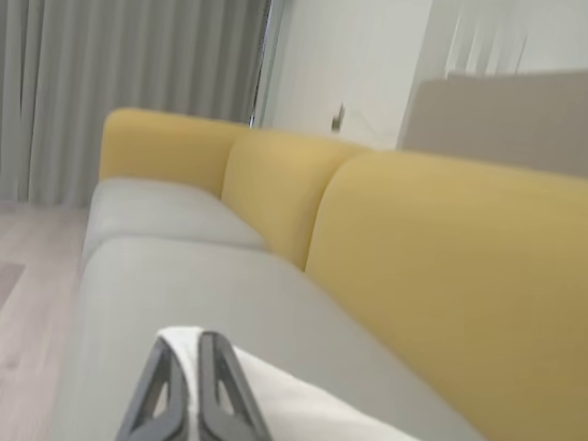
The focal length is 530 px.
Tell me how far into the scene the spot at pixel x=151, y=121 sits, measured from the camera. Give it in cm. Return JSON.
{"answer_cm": 259.6}
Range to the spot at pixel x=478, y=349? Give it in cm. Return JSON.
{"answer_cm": 81.9}
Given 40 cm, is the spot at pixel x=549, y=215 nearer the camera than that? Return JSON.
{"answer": false}
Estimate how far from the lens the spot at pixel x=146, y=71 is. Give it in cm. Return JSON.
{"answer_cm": 332.4}
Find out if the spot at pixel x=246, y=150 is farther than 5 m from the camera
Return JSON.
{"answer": false}
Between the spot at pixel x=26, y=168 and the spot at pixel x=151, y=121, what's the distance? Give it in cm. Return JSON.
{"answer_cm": 115.2}
